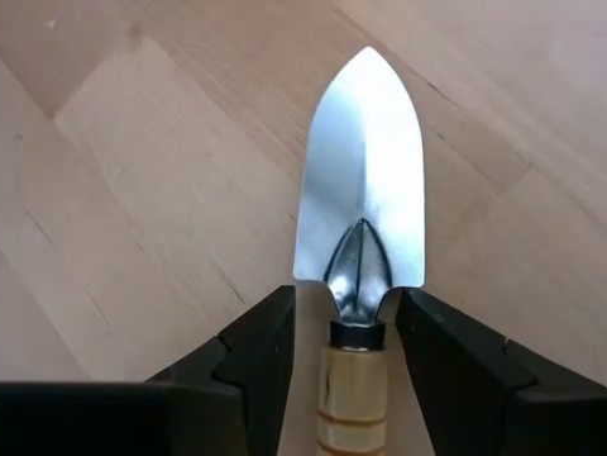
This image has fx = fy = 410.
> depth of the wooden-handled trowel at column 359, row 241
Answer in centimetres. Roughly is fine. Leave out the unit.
10
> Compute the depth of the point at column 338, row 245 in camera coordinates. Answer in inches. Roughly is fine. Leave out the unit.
4
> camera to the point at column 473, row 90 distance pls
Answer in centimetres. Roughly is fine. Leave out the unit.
11
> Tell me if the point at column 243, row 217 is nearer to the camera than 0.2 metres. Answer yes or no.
Yes.
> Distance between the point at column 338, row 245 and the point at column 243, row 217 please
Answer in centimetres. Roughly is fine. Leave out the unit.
3
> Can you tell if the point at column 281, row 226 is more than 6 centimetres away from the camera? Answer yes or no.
Yes.
